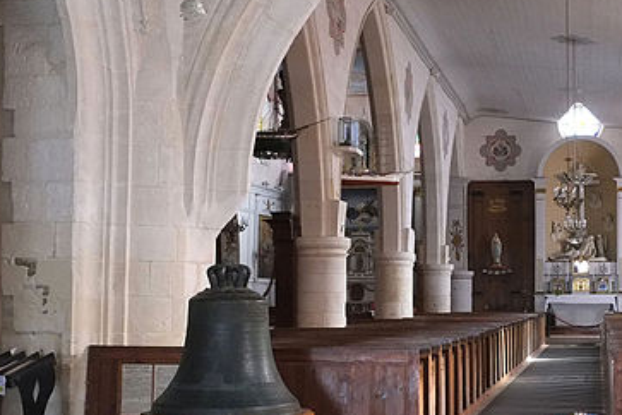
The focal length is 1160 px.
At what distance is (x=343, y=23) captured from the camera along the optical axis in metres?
13.4

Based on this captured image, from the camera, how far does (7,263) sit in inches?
331

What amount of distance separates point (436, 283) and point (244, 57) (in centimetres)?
1210

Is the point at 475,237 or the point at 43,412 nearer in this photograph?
the point at 43,412

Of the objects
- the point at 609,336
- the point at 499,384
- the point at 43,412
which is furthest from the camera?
the point at 499,384

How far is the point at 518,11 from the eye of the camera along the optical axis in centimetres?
1504

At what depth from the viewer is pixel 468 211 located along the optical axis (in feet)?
77.5

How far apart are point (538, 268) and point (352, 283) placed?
3.85 metres

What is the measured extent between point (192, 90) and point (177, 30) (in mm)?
478

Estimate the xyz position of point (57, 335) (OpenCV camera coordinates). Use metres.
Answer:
(-1.75, 0.89, 8.30)

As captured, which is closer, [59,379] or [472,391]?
[59,379]

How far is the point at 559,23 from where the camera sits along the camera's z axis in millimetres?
15444

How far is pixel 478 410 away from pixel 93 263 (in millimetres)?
3913

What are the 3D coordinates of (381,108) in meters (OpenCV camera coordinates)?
(0.96, -1.34, 15.80)

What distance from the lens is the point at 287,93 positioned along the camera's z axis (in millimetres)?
13771

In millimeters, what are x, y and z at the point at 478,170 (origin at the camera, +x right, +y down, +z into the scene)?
(3455, -761, 23747)

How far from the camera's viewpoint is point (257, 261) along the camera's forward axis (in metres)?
21.5

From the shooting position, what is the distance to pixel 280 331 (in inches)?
409

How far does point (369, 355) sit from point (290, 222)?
9659 millimetres

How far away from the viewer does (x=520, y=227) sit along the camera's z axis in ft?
77.2

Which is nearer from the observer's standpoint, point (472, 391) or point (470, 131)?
point (472, 391)

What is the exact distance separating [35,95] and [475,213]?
1627 centimetres

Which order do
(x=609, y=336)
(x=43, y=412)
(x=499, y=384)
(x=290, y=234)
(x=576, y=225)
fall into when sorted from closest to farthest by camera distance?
(x=43, y=412) → (x=609, y=336) → (x=499, y=384) → (x=290, y=234) → (x=576, y=225)
